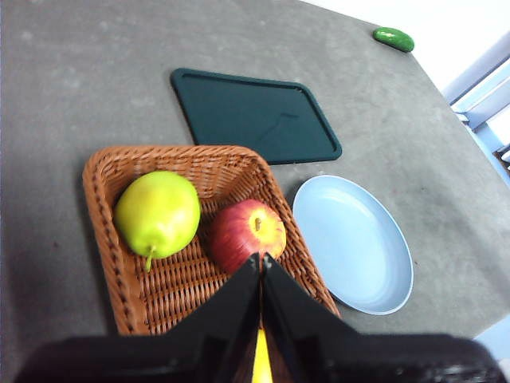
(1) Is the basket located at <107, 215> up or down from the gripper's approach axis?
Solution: You'd move down.
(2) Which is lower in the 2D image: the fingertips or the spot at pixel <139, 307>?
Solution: In the 2D image, the spot at pixel <139, 307> appears lower than the fingertips.
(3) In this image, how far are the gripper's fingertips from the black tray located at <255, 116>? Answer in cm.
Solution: Something like 44.7 centimetres.
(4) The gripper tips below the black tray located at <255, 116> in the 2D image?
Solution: Yes.
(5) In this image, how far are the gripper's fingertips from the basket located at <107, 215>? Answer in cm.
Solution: Something like 19.8 centimetres.
